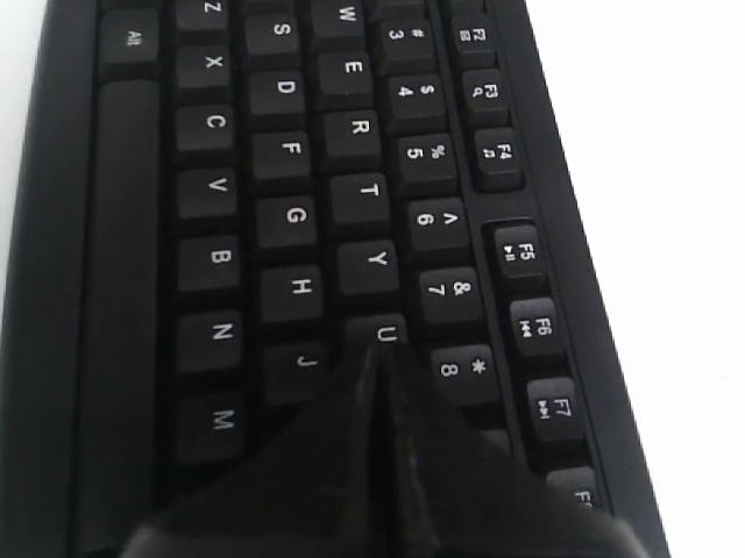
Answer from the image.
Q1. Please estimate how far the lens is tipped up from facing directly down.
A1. approx. 17°

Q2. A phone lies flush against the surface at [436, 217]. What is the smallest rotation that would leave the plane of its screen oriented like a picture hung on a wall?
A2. approx. 88°

